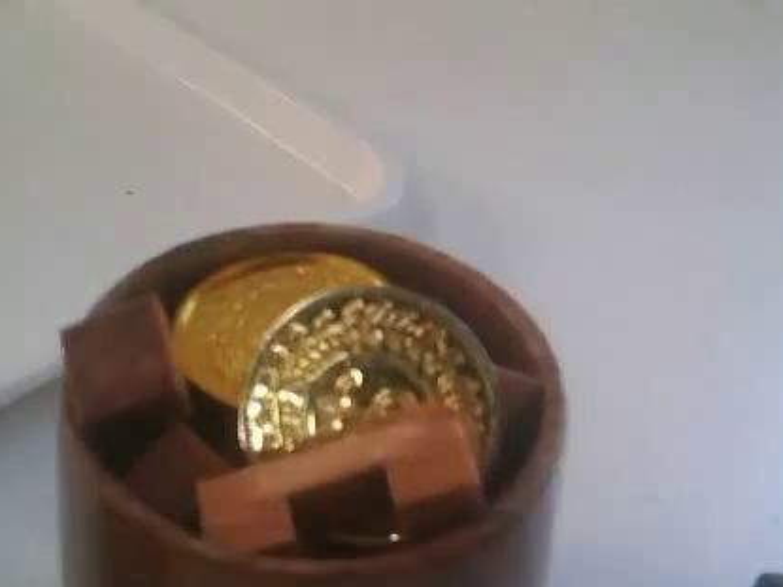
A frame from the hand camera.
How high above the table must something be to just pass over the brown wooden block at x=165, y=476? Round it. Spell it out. seven centimetres
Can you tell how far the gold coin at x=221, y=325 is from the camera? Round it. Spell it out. thirteen centimetres
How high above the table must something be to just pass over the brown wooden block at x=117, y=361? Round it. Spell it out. eight centimetres
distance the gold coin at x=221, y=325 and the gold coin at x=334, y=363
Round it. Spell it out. two centimetres
